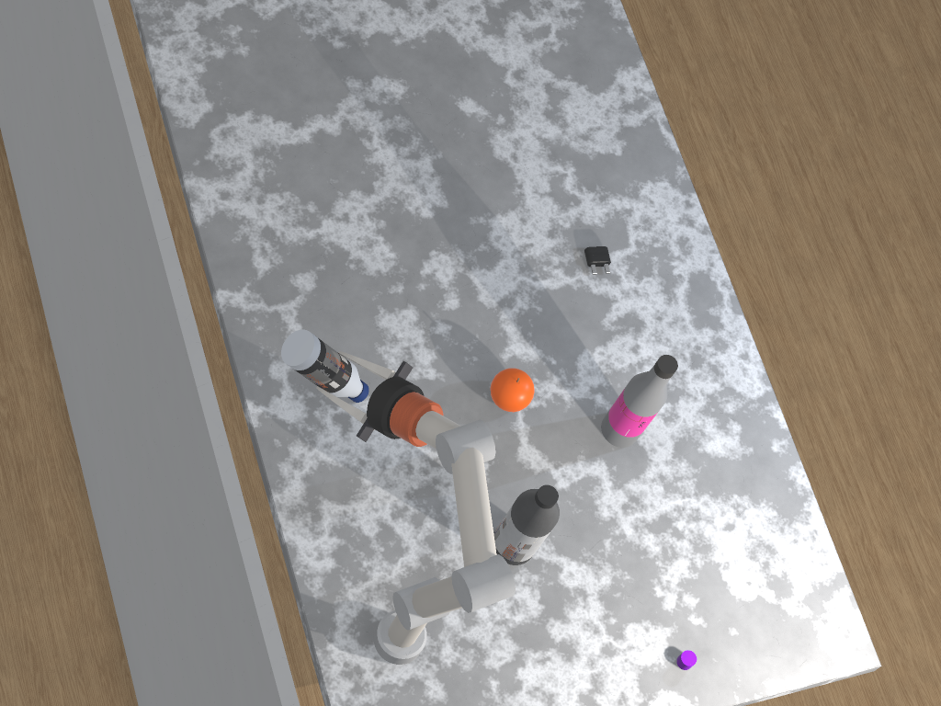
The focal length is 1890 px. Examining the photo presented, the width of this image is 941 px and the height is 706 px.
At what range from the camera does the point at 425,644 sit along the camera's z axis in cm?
259.8

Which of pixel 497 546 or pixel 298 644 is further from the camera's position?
pixel 298 644

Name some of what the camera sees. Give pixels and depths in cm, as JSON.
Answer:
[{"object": "bottle", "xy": [527, 524], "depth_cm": 258.9}, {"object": "plug", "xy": [597, 258], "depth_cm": 295.0}]

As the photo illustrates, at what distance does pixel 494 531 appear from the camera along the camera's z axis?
8.947 feet

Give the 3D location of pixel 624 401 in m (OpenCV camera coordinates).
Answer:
(0.223, 0.070, 2.737)

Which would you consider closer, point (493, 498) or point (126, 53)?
point (493, 498)

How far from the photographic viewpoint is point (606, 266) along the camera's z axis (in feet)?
9.698

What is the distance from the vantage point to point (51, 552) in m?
3.471

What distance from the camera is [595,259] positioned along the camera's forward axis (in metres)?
2.949

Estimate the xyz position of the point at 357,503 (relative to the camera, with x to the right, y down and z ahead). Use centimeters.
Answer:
(-16.1, 21.5, 270.1)

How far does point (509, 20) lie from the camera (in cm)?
313.5

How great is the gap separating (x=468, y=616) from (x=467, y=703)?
126mm

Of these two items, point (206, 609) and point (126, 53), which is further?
point (126, 53)

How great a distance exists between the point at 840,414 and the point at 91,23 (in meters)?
2.010

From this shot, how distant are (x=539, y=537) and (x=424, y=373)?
1.128 feet

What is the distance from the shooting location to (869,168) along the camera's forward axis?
4.278 metres

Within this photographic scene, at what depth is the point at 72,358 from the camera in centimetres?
339.5

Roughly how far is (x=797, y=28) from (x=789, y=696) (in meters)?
1.611
